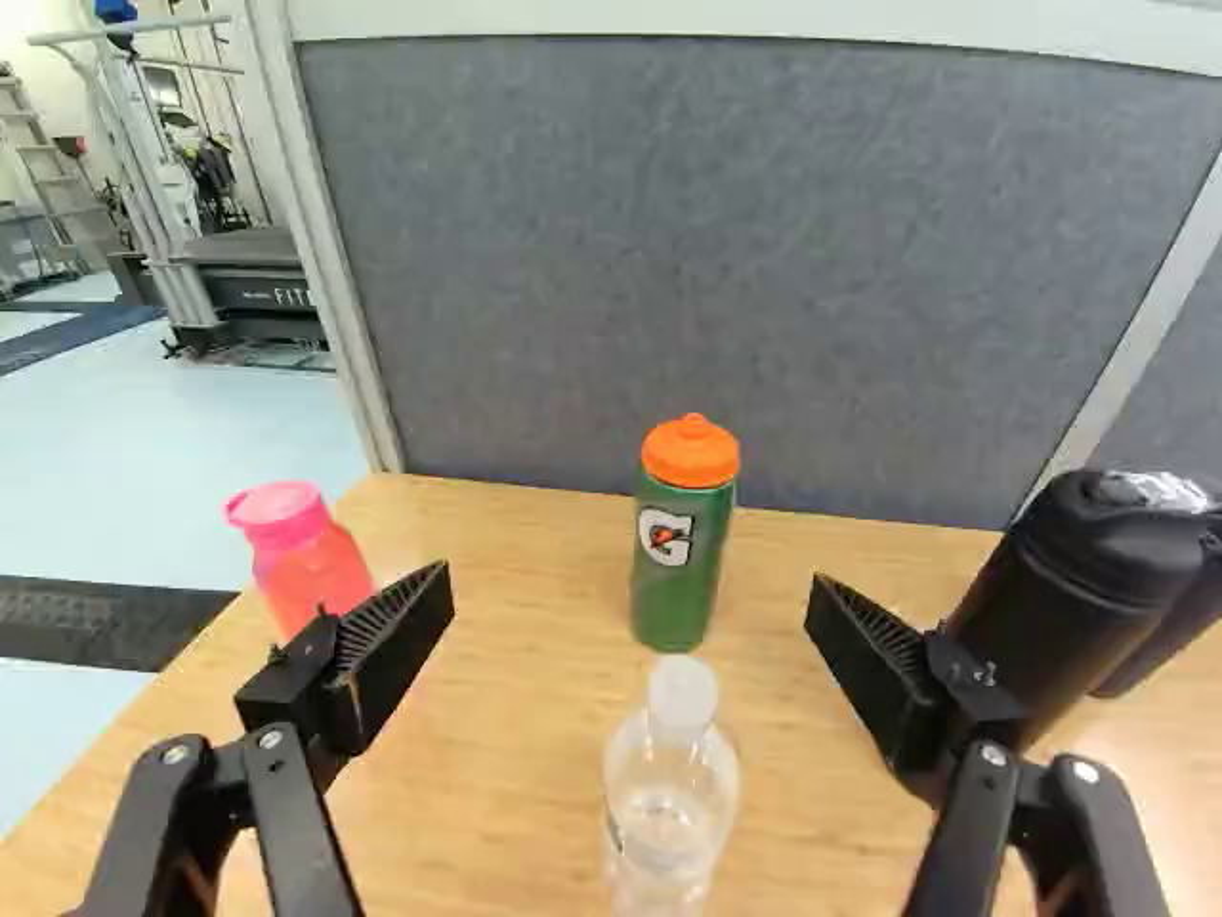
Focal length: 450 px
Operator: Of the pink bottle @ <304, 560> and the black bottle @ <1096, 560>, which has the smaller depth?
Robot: The black bottle.
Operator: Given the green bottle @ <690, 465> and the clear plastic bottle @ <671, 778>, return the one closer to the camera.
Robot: The clear plastic bottle.
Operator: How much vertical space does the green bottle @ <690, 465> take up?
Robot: 8.5 inches.
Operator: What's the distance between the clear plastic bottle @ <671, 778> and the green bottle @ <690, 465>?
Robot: 7.0 inches.
